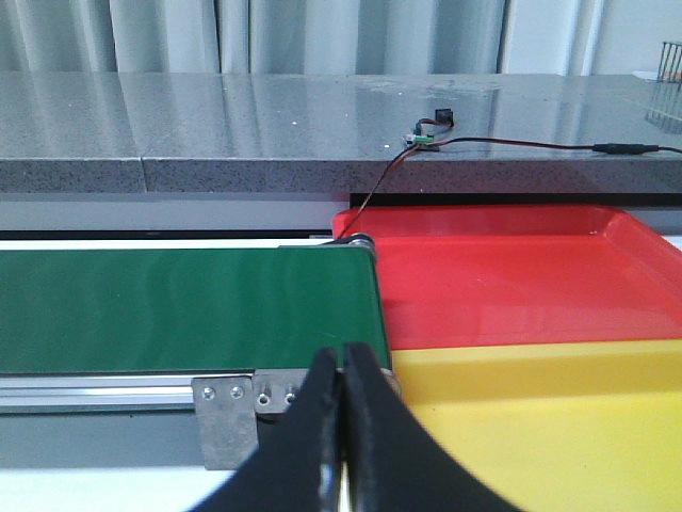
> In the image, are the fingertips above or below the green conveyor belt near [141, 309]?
In the image, the fingertips are below the green conveyor belt near [141, 309].
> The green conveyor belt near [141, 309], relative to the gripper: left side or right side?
Going by the photo, left.
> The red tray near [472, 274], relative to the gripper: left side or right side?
Going by the photo, right.
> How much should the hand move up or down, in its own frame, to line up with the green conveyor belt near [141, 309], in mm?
Go 89 mm down.
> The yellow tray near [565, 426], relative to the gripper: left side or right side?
Going by the photo, right.
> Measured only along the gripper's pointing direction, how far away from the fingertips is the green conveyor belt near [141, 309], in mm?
206 mm more.
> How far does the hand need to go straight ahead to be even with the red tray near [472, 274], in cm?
About 38.3 cm along the axis.
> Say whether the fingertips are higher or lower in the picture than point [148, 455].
In the picture, the fingertips appear higher than point [148, 455].
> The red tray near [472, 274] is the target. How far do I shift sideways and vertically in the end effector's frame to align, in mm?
To line the gripper up with the red tray near [472, 274] in its own frame, it should move 129 mm right and 142 mm down.
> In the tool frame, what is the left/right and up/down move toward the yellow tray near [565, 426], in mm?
The gripper should go 143 mm right and 160 mm down.
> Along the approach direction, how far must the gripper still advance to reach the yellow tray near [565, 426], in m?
Close to 0.183 m.
